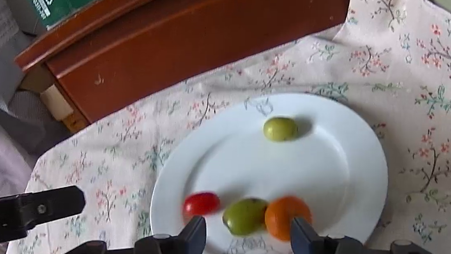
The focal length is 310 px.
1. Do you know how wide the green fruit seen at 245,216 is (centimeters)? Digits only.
3.4
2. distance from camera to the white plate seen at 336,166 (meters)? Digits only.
0.242
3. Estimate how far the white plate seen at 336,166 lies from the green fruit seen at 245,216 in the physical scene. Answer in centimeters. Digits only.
8.6
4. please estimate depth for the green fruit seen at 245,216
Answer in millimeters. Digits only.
215
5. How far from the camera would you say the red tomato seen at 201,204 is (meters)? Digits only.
0.243
